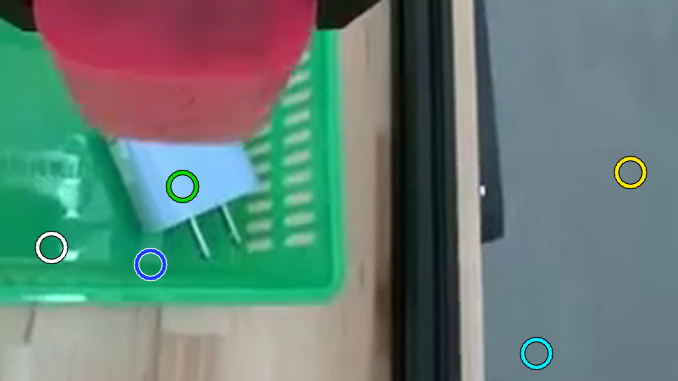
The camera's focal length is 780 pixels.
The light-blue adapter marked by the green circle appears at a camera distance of 251 millimetres.
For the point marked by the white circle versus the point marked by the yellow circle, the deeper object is the point marked by the yellow circle.
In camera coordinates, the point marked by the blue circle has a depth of 267 millimetres.
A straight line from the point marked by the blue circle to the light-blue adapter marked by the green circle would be 34 millimetres long.
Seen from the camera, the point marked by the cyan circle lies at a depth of 1186 millimetres.
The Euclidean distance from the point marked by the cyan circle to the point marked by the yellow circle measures 358 millimetres.
